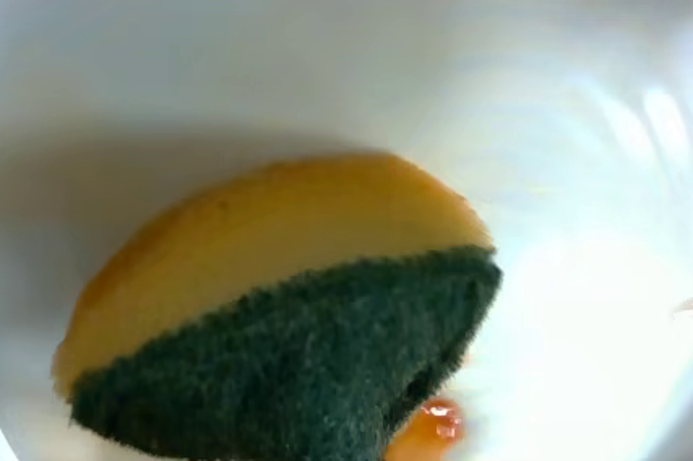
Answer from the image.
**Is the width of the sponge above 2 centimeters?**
Yes

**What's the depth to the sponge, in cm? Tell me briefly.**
The camera sees the sponge at a depth of 6.4 centimeters.

